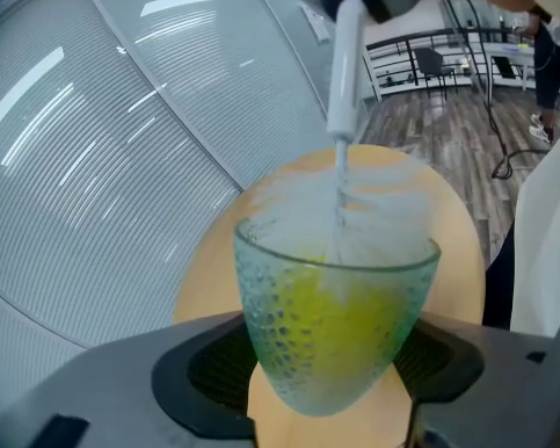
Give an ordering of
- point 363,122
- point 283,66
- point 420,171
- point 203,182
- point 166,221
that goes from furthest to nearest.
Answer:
point 363,122
point 283,66
point 203,182
point 166,221
point 420,171

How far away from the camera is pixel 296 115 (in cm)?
115.0

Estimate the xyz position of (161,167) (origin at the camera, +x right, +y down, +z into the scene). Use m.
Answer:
(-0.508, -0.234, 0.687)

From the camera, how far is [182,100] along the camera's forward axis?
26.97 inches

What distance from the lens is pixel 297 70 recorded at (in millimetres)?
1089

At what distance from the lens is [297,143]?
119.0 cm

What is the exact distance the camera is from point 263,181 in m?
0.800

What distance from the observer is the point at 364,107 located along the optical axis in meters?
1.978

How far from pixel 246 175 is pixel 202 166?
0.788ft

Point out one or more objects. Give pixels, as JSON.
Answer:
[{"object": "white bristles", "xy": [340, 211]}, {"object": "clear dimpled glass cup", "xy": [334, 310]}]

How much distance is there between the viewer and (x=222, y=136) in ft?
2.764

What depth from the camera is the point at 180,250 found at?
0.771 m

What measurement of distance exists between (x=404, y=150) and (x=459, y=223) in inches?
63.06

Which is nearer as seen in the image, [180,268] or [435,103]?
[180,268]

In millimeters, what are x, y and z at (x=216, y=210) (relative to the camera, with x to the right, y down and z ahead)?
(-319, -66, 876)

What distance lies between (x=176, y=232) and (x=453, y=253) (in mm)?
930

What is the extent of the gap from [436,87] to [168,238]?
12.163 ft

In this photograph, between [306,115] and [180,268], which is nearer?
[180,268]
